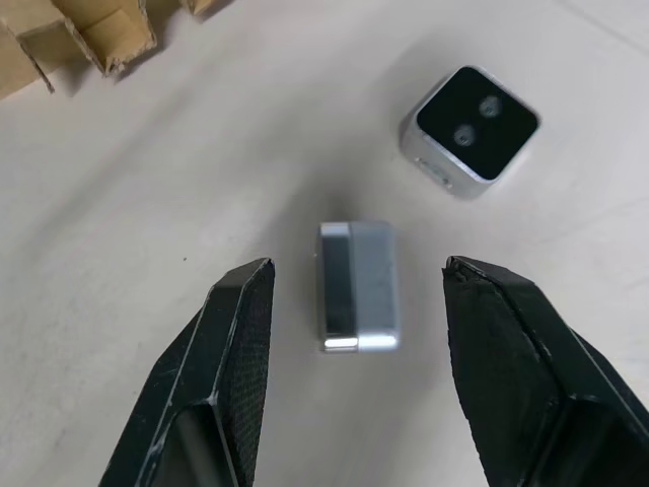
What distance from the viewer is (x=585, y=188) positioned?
0.585ft

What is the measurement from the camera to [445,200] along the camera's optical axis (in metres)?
0.174

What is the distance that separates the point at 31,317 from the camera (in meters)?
0.149

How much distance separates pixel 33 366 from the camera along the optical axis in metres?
0.144

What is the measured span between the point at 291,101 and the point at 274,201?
1.90 inches

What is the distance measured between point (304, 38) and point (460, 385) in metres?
0.168

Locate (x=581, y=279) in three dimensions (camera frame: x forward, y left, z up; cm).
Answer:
(16.7, -11.0, -1.6)

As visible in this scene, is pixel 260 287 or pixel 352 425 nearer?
pixel 260 287

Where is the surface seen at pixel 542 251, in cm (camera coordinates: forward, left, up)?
(16.9, -9.4, -0.4)

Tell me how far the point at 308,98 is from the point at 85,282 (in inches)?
4.74

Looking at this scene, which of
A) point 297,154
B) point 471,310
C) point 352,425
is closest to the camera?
point 471,310

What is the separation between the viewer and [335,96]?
18.4 cm

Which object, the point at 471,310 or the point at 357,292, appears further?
the point at 357,292

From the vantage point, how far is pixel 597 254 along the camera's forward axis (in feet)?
0.559

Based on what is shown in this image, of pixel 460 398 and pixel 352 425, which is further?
pixel 352 425

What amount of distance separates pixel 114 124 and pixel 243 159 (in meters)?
0.058

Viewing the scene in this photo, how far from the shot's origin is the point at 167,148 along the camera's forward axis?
17.0 centimetres

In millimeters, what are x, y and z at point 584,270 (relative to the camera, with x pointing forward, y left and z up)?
(168, -112, -12)

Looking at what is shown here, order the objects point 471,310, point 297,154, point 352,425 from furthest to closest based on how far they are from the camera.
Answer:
point 297,154
point 352,425
point 471,310

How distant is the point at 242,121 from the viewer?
6.95 inches

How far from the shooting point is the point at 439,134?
0.524ft

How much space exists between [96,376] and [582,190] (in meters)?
0.214

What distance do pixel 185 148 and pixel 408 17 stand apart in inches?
5.01
